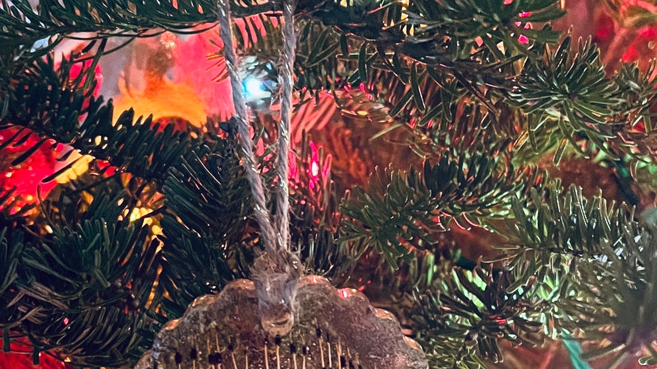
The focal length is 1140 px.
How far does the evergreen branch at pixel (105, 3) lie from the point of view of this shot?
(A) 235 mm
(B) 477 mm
(A) 235 mm
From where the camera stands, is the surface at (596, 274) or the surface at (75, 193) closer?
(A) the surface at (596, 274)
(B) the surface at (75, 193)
(A) the surface at (596, 274)
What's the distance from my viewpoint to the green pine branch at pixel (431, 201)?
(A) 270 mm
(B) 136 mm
(A) 270 mm
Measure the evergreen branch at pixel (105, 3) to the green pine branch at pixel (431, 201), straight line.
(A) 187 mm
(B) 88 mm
(B) 88 mm
